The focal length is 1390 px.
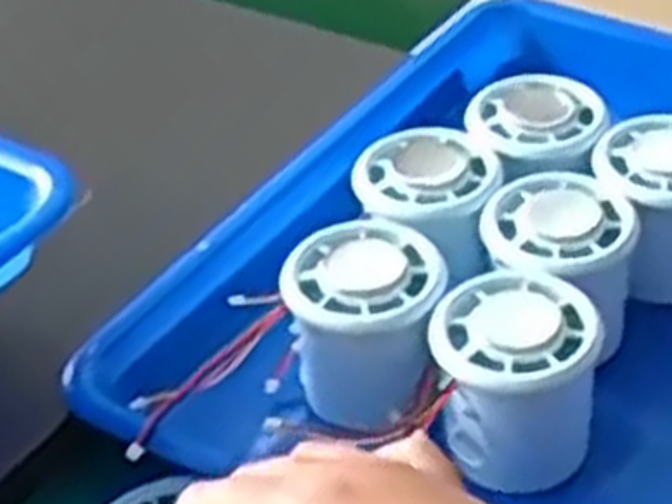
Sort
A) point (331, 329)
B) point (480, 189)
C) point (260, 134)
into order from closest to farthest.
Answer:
point (331, 329) < point (480, 189) < point (260, 134)

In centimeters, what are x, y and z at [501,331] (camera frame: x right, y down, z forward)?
(5.6, 2.7, 46.8)

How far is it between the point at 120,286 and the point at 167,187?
6.5 centimetres

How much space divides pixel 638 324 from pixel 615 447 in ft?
0.218

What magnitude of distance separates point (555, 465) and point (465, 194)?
0.358 ft

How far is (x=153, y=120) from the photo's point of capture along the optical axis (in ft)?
2.538

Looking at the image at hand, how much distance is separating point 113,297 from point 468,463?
367 millimetres

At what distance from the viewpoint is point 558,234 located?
1.650ft

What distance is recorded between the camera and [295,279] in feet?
1.621

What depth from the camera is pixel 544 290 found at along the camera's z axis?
0.479 meters

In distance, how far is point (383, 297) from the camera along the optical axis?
19.04 inches

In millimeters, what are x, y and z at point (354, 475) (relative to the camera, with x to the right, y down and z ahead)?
(5, 59, 374)

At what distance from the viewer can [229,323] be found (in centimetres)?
54.6

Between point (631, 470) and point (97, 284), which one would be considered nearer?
point (631, 470)

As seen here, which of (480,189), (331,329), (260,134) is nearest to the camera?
(331,329)

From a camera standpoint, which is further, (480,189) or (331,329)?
(480,189)

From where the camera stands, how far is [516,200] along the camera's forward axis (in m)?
0.522

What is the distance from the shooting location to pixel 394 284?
1.602 ft

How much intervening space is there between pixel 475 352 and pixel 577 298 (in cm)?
4.2

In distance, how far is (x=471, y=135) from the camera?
0.559 m

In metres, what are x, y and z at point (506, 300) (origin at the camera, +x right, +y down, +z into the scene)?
(0.059, 0.017, 0.479)

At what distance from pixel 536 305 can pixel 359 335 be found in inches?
2.42

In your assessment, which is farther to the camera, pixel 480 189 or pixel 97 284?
pixel 97 284
